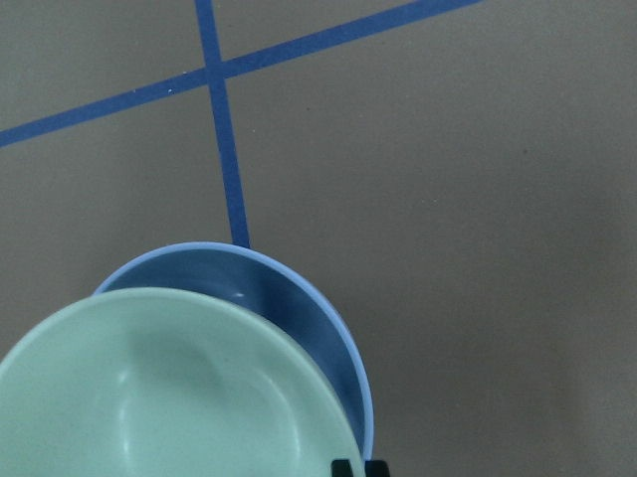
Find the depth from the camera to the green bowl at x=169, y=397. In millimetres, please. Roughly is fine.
Approximately 189 millimeters.
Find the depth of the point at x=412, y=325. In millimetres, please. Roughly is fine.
Approximately 219 millimeters.
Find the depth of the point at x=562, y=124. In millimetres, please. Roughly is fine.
Approximately 207 millimeters.
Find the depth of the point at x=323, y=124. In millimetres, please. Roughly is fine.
Approximately 235 millimeters.
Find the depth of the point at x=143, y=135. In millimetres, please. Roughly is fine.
Approximately 261 millimeters.
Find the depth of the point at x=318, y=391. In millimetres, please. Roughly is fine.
Approximately 171 millimeters.
